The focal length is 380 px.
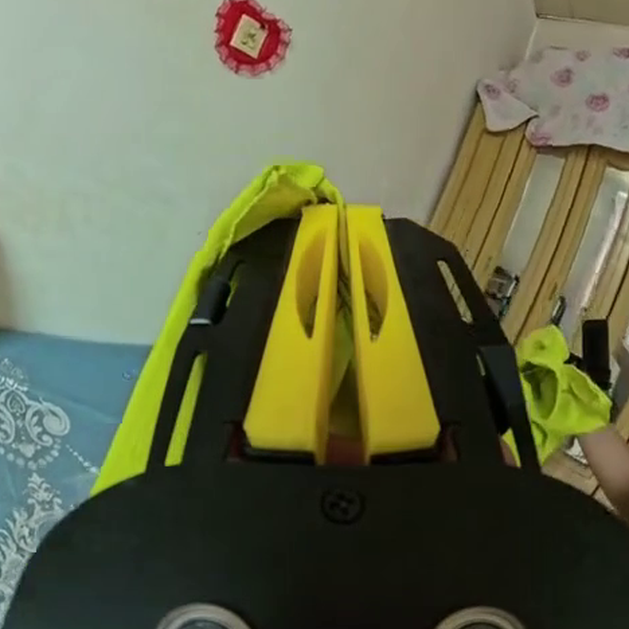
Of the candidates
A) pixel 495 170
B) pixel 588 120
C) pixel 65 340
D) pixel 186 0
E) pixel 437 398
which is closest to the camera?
pixel 437 398

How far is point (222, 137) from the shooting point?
48.23 inches

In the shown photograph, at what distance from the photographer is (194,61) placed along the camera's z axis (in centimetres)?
100.7

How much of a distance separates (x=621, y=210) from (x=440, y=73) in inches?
51.93

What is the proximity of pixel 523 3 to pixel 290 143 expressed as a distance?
2351 mm

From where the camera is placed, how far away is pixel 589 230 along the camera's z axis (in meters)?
1.750

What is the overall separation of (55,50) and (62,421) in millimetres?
1024

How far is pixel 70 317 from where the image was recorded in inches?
47.18

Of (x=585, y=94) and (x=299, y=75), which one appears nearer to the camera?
(x=299, y=75)

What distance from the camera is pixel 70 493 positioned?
744mm

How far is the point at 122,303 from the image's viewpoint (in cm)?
130.8

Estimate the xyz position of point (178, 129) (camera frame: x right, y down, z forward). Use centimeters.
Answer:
(-46.9, -59.2, 111.0)

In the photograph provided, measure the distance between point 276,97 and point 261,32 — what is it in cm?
25.5

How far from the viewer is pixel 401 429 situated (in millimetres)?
69

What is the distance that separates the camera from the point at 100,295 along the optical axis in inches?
48.56

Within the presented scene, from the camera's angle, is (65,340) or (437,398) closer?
(437,398)

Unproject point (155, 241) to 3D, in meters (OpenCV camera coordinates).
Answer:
(-0.573, -0.240, 1.272)

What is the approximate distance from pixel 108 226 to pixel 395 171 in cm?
150.2

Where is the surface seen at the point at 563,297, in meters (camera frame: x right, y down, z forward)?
(1.413, -0.031, 1.879)

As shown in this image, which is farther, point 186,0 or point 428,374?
point 186,0

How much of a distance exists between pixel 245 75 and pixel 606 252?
6.700ft

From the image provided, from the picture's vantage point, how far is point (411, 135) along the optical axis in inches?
73.78

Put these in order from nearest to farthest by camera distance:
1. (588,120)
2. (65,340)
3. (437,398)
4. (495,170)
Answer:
1. (437,398)
2. (65,340)
3. (588,120)
4. (495,170)
